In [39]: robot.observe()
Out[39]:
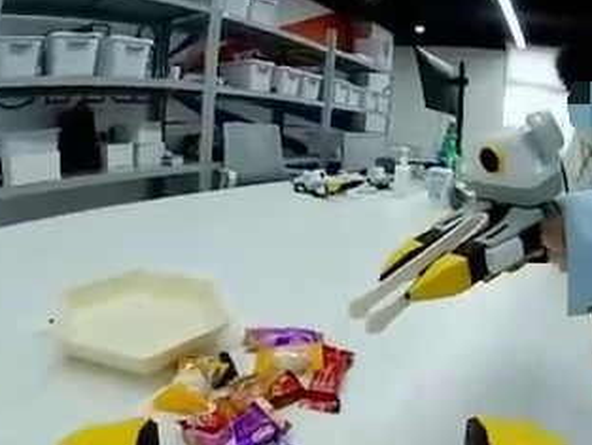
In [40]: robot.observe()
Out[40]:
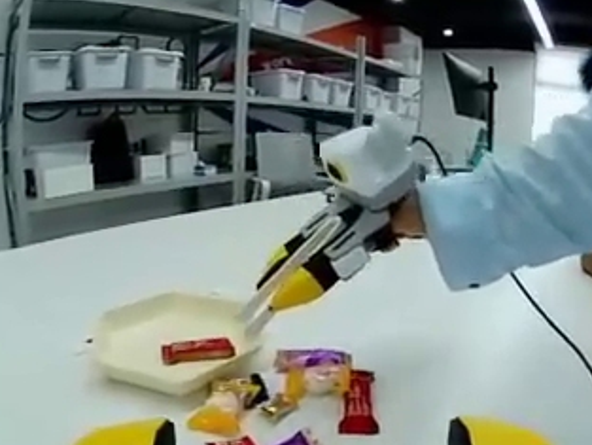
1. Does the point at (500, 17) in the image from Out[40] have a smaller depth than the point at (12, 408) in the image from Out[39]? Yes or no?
no
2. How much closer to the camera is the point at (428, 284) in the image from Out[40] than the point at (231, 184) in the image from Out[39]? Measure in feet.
5.9 feet
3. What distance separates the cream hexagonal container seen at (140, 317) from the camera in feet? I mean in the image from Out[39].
1.5 feet
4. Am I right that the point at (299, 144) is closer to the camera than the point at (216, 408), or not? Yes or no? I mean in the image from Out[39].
no
